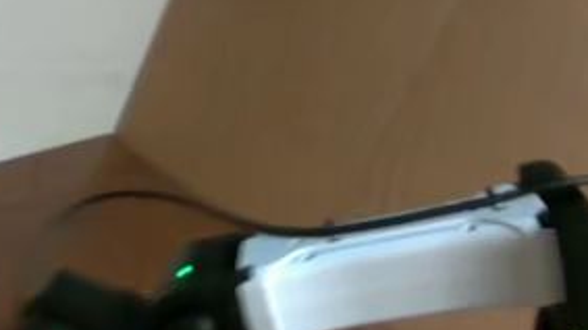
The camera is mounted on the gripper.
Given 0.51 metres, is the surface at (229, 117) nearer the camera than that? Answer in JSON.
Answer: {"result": false}
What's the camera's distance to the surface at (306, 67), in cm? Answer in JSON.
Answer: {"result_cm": 108.0}
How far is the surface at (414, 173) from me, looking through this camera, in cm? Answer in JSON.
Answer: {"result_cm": 106.0}
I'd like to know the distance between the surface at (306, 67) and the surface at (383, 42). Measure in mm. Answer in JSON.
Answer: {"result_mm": 127}
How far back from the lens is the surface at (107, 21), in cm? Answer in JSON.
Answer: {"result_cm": 101.5}
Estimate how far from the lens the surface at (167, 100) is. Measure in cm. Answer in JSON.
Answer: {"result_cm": 117.7}
